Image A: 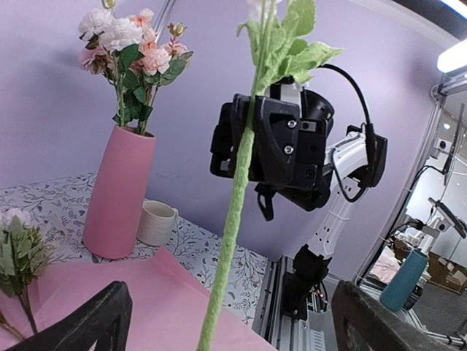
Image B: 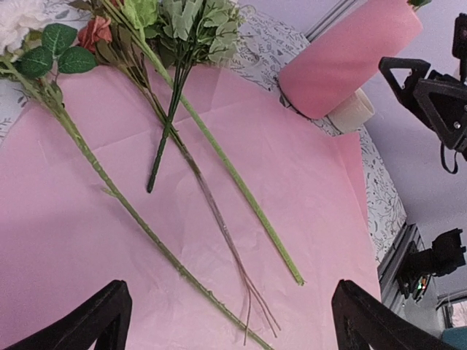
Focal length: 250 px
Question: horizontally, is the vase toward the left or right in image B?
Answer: right

